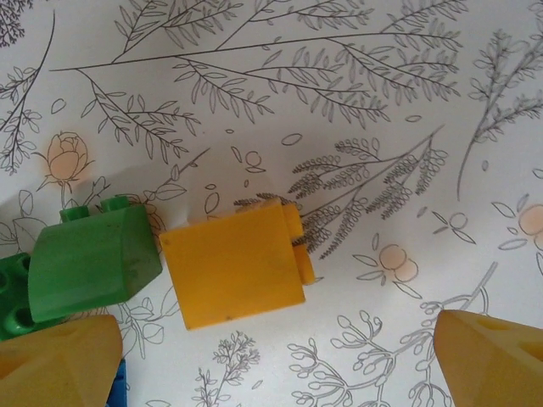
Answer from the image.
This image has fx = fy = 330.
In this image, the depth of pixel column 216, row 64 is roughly 12.6 centimeters.
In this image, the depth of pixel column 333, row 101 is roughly 12.7 centimeters.
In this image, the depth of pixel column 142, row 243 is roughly 12.1 centimeters.
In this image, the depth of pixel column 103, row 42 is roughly 12.5 centimeters.
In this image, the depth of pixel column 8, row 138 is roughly 12.9 centimeters.
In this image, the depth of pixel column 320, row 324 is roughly 13.4 centimeters.
